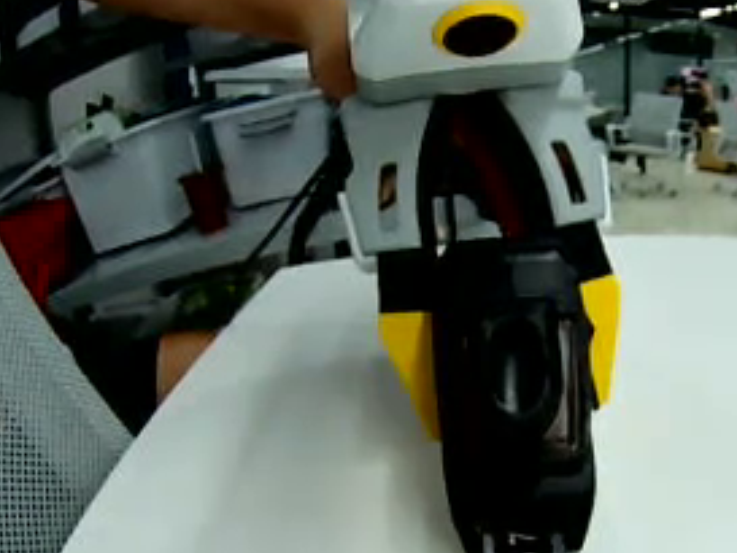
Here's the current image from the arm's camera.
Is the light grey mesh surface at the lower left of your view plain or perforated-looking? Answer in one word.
Perforated
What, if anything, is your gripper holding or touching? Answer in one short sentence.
A bulky black object appears to be between the yellow parts of the gripper, but I can't tell for sure whether it is being held.
depth from camera for pixel <695, 530>
Roughly is fine.
16 centimeters
what is the distance from camera to pixel <714, 138> minus the distance to pixel <506, 4>
Roughly is fine.
413 centimeters
Work out how far the spot at <511, 389> is from the camera's viewpoint. Roughly is fine.
16 centimeters
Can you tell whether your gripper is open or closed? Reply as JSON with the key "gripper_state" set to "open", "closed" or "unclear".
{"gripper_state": "unclear"}
